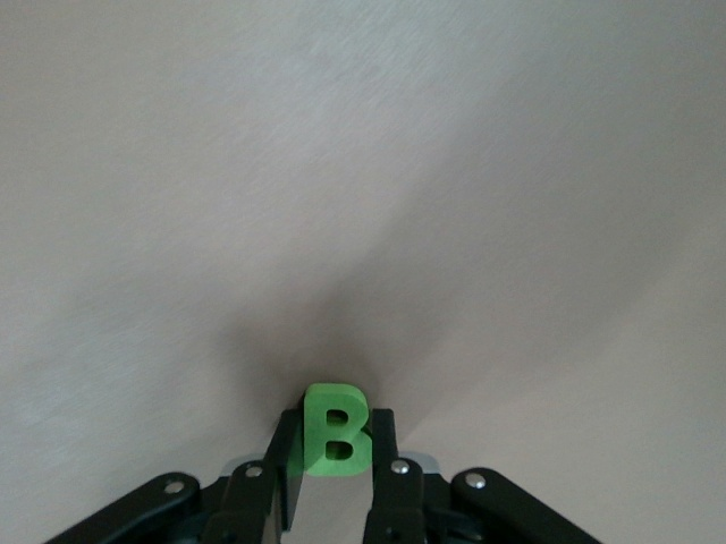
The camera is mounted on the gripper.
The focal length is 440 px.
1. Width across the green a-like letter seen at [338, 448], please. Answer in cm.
2.0 centimeters
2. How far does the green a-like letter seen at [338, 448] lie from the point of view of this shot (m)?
0.156 meters
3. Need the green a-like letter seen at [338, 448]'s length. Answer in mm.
31 millimeters
